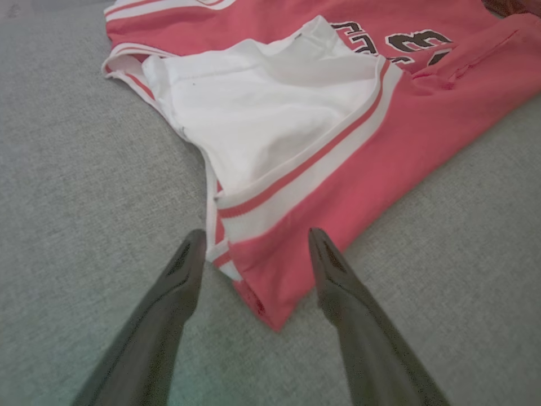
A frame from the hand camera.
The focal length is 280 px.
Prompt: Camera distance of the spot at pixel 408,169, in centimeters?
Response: 14.8 cm.

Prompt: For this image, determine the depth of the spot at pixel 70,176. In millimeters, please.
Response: 123 mm.

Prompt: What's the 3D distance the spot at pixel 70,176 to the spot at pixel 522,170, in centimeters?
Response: 25.9 cm.

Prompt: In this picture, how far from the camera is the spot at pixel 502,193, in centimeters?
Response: 16.3 cm.

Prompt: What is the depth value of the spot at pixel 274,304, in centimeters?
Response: 10.3 cm.

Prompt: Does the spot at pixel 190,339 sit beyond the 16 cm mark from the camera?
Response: No.

